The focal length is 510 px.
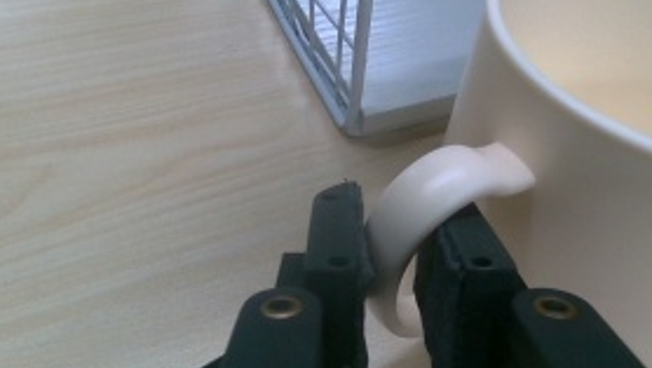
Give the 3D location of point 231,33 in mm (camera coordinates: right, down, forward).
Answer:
(-44, -69, 238)

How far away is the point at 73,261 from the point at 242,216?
0.054 m

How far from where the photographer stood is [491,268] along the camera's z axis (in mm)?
75

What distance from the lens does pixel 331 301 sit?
0.078 m

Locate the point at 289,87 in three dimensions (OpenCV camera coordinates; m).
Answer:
(-0.015, -0.041, 0.217)

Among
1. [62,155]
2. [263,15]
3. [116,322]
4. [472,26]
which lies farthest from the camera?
[263,15]

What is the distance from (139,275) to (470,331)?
0.115 m

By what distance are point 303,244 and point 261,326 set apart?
4.02 inches

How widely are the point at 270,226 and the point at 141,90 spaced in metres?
0.086

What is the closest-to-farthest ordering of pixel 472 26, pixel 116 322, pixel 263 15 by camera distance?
pixel 116 322
pixel 472 26
pixel 263 15

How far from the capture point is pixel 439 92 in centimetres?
19.6

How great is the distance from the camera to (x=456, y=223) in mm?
89

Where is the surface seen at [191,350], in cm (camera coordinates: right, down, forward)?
(-3.9, 4.8, 14.6)

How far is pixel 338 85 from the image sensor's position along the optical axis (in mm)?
199

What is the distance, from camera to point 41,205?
17.4 centimetres

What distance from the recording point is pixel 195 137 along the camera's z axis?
0.197m

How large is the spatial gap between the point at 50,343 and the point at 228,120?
0.100m

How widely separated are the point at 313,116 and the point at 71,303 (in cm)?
11.0

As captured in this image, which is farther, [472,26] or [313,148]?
[472,26]

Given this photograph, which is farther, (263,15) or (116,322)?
(263,15)

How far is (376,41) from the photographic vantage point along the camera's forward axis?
8.52 inches

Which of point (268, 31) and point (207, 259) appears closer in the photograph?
point (207, 259)

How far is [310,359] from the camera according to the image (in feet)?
0.201
